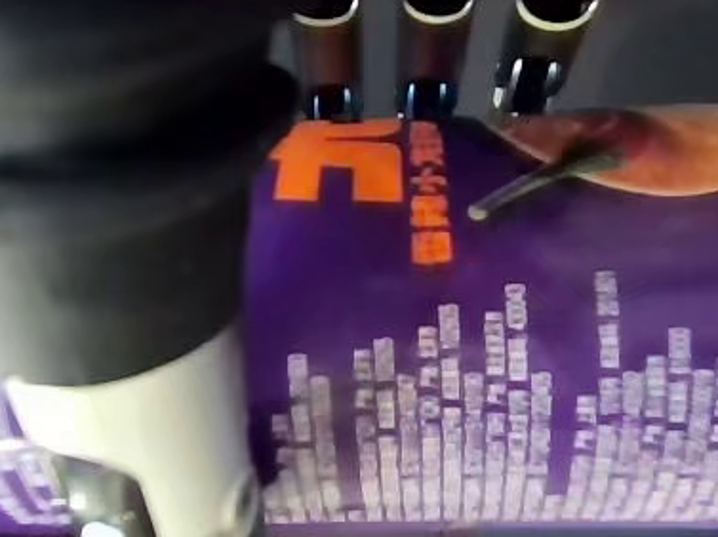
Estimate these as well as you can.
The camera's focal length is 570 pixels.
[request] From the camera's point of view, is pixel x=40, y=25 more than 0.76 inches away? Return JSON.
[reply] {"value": true}
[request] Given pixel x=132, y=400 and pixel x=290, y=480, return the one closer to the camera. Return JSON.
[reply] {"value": "pixel x=132, y=400"}
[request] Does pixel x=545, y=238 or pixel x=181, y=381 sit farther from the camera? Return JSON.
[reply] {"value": "pixel x=545, y=238"}
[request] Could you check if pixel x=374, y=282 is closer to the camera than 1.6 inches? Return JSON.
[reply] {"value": false}
